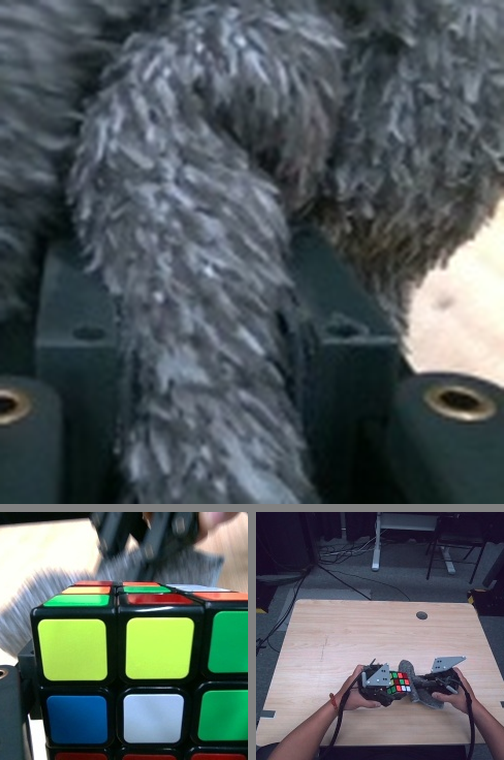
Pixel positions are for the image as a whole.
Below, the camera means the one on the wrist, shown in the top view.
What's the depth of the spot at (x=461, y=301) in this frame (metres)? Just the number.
0.196
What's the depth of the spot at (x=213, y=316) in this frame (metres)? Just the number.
0.077
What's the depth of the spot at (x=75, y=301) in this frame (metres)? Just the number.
0.078
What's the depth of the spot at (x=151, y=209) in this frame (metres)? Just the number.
0.080
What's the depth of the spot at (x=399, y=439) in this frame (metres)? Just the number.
0.071
